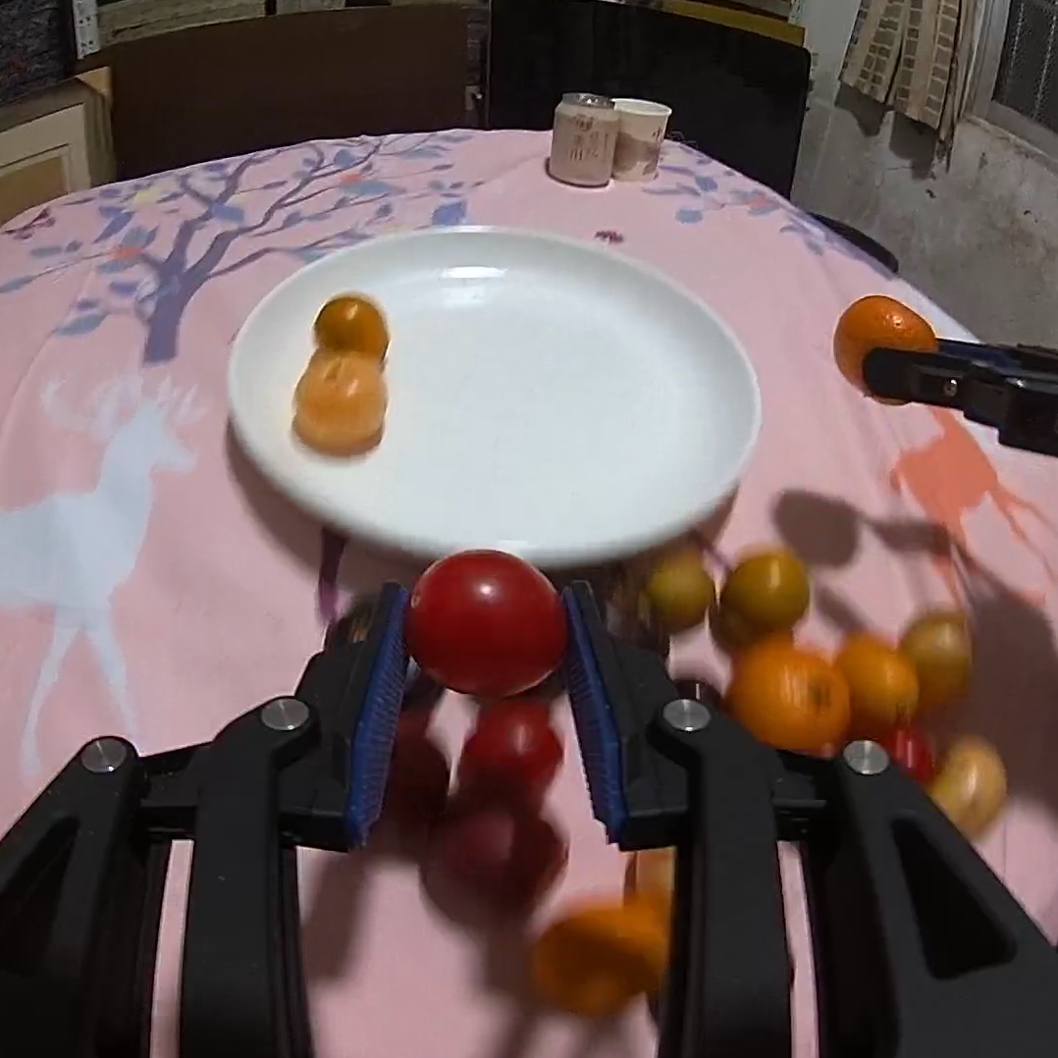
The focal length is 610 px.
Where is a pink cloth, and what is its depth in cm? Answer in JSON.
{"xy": [139, 584], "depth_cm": 21.1}
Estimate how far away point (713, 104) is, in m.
1.370
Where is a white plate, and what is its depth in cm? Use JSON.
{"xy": [570, 406], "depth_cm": 30.1}
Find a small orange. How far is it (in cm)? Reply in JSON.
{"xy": [875, 322], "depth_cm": 19.7}
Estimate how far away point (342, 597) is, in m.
0.221
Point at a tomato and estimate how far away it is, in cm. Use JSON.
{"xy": [483, 623], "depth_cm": 10.5}
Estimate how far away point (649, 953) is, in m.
0.110
